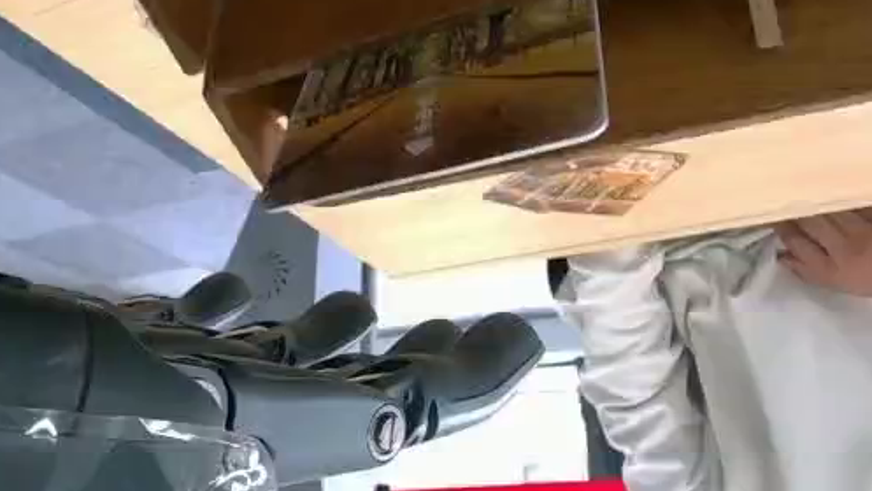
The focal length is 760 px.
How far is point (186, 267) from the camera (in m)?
2.864
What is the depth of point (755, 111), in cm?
12.5
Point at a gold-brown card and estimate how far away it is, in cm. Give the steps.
Pixel: (444, 88)
Opposite edges: (283, 141), (603, 55)
Apparent size = sqrt((603 - 283)^2 + (141 - 55)^2) = 331 px
Actual size: about 5.4 cm
Distance from the camera = focal length * actual size / apparent size = 760 * 5.4 / 331 = 12.4 cm
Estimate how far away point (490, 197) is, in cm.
48.5
